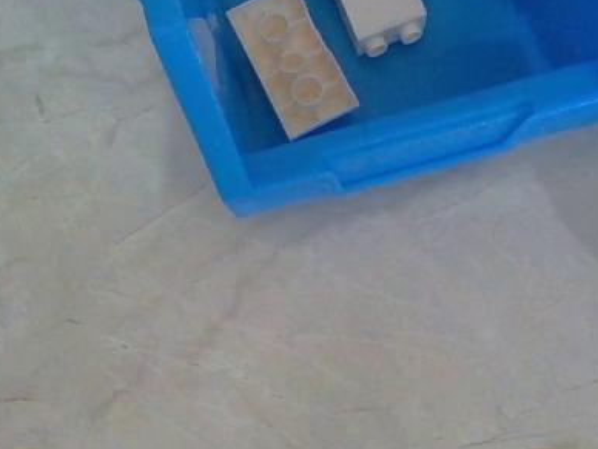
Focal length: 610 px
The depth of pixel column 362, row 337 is 257 mm.
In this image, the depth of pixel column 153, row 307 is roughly 267 mm.
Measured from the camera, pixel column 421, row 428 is 247 mm away.
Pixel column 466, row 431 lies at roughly 245 mm from the camera.
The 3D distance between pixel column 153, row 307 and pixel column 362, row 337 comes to 94 mm.
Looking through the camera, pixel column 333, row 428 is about 250 mm away.
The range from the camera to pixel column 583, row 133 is 266 mm.
